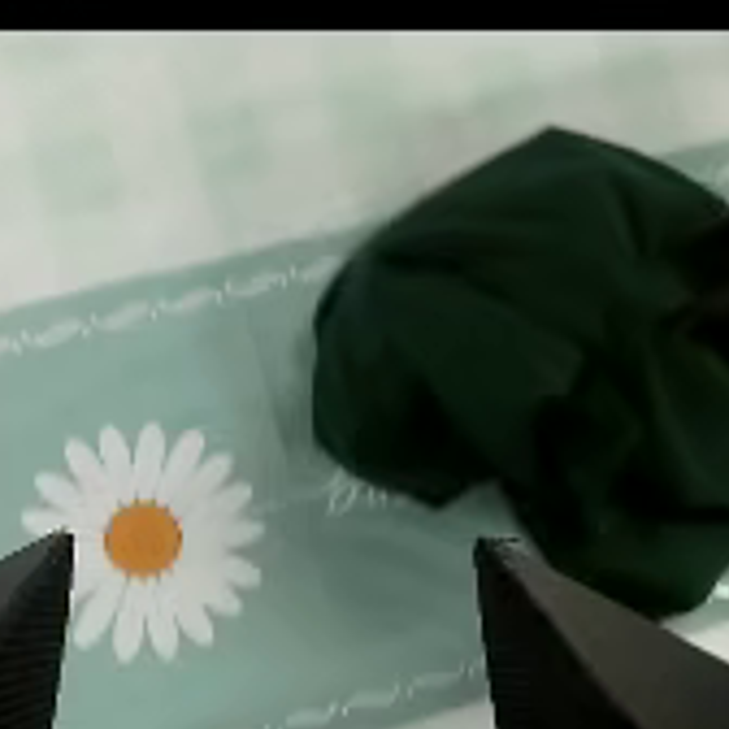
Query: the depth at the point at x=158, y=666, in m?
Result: It's about 0.50 metres away.
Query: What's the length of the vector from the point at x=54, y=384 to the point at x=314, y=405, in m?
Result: Looks like 0.13 metres.
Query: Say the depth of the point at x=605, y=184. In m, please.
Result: Its depth is about 0.52 metres.
